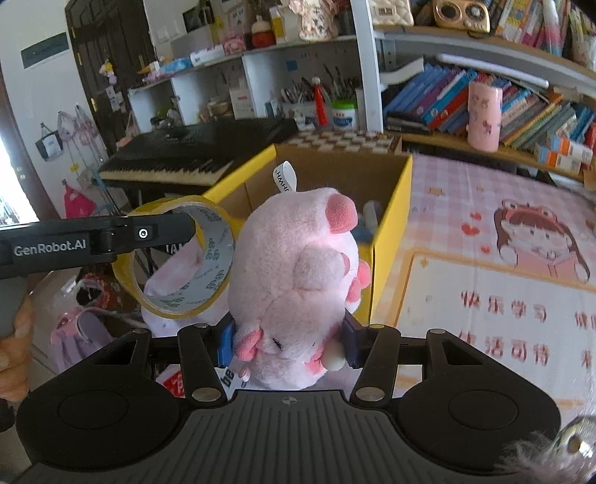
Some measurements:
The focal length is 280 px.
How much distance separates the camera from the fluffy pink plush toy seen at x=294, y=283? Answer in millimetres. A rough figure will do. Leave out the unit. 109
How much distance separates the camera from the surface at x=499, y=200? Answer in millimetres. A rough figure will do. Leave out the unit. 425
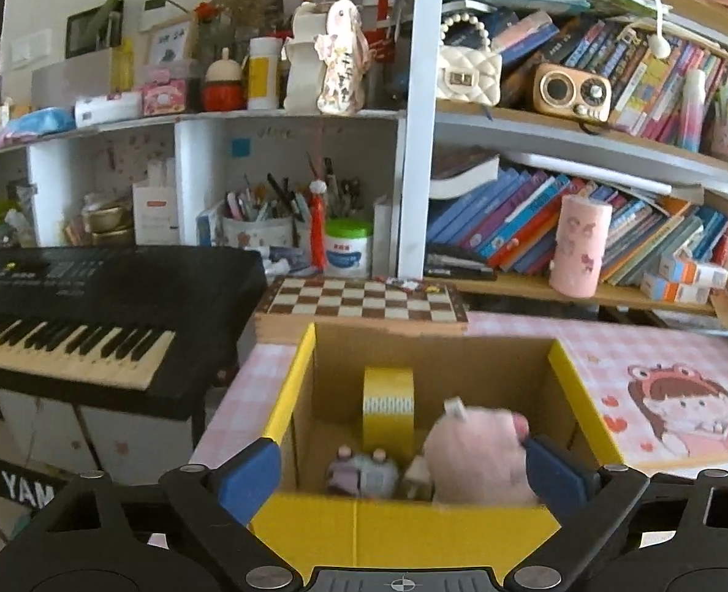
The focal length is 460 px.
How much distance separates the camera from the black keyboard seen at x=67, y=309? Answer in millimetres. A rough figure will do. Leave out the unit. 617
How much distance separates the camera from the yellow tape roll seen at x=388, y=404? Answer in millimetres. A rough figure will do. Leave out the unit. 362
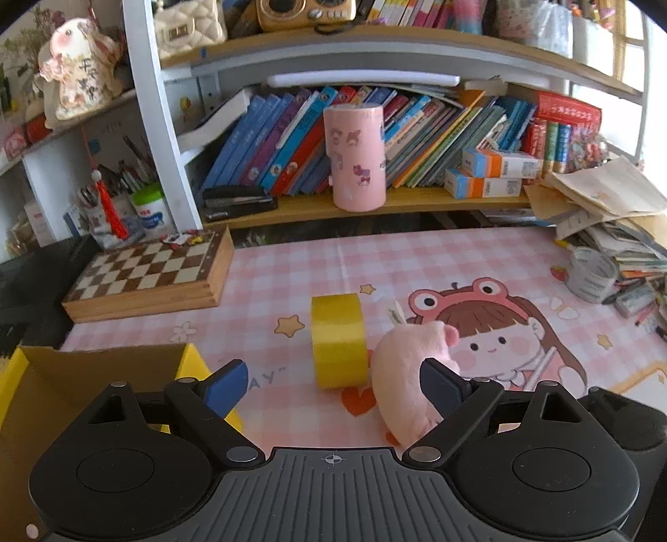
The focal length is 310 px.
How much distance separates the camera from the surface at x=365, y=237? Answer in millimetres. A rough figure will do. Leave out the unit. 487
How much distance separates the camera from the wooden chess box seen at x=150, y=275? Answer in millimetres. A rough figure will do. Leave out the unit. 379
